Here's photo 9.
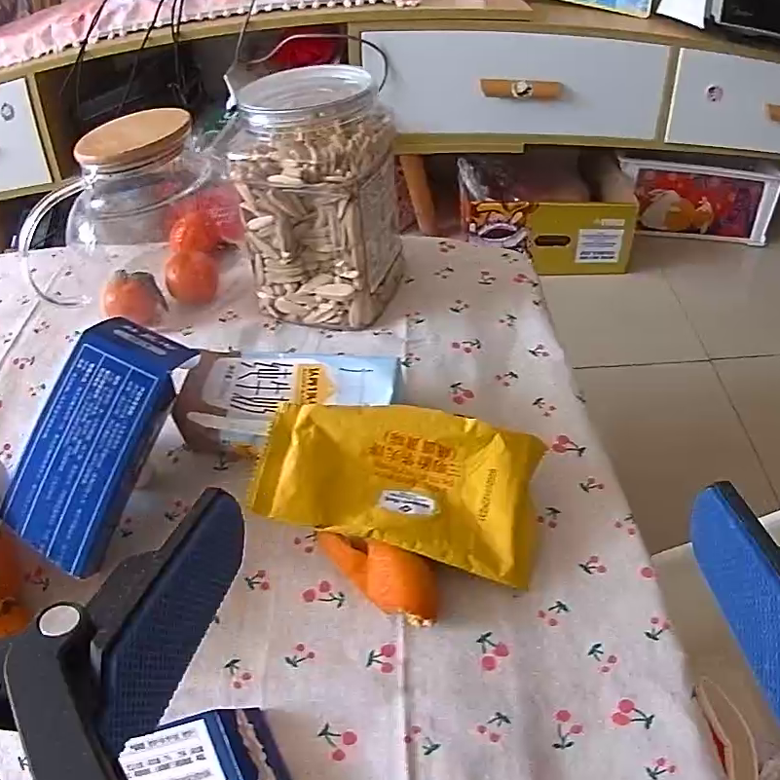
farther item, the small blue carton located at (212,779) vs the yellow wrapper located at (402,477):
The yellow wrapper.
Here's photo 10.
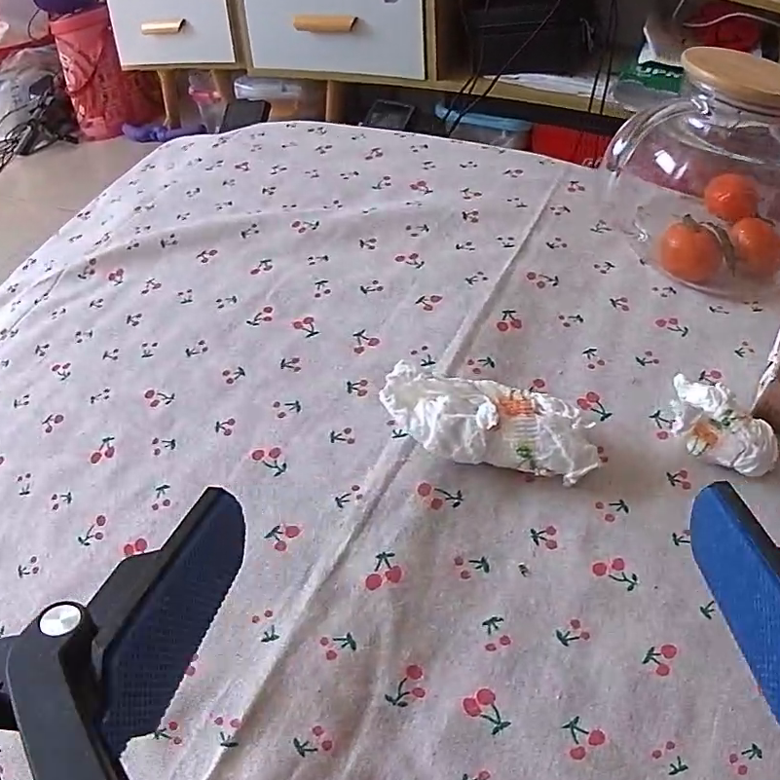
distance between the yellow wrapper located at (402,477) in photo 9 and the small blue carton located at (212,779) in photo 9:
0.16 metres.
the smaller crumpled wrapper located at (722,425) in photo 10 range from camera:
0.24 metres.
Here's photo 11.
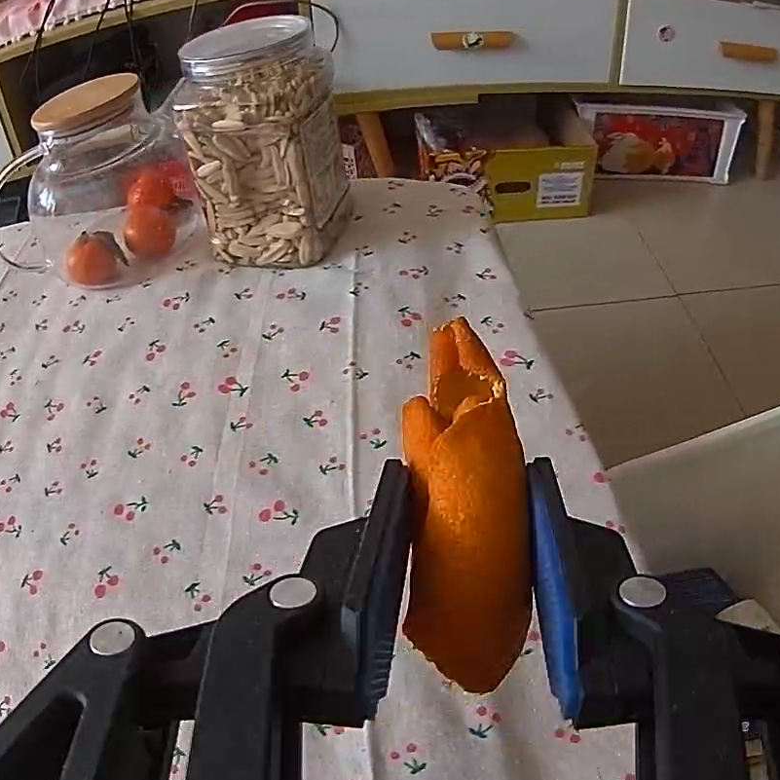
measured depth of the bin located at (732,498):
0.40 metres.
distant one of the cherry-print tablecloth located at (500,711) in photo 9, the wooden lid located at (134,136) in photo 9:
The wooden lid.
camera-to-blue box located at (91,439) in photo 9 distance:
0.23 metres.
